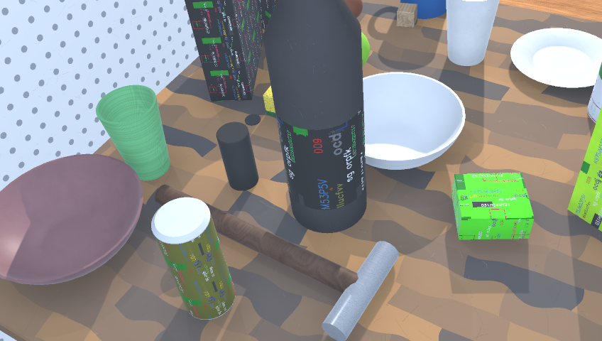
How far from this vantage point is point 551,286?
59.5 centimetres

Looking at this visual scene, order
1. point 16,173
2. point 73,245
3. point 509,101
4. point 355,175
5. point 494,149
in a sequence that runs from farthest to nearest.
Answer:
point 16,173
point 509,101
point 494,149
point 73,245
point 355,175

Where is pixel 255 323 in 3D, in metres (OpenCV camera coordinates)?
(-0.046, 0.153, 0.599)

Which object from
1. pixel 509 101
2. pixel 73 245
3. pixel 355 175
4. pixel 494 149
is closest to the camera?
pixel 355 175

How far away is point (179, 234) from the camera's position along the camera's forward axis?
1.687 ft

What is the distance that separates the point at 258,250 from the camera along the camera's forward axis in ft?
2.115

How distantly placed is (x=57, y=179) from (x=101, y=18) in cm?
42.9

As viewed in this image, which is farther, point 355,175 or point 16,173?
point 16,173

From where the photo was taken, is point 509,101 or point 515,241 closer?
point 515,241

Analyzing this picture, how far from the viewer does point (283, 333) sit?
0.588 m

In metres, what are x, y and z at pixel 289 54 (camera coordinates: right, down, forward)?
(-0.010, -0.098, 0.507)

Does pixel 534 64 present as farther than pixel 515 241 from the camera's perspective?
Yes

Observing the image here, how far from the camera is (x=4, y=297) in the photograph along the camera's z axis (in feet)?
2.140

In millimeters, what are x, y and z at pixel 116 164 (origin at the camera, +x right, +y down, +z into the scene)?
(-221, -7, 715)

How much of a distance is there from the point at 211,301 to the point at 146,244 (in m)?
0.143

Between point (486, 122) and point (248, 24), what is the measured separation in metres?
0.350

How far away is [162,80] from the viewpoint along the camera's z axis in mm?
1241

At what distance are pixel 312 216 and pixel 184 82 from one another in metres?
0.355

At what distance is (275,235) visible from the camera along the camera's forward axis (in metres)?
0.649

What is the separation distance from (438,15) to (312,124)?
48.9 cm

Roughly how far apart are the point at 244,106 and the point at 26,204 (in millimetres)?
307

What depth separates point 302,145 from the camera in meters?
0.579

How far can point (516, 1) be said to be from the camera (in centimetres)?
219.0
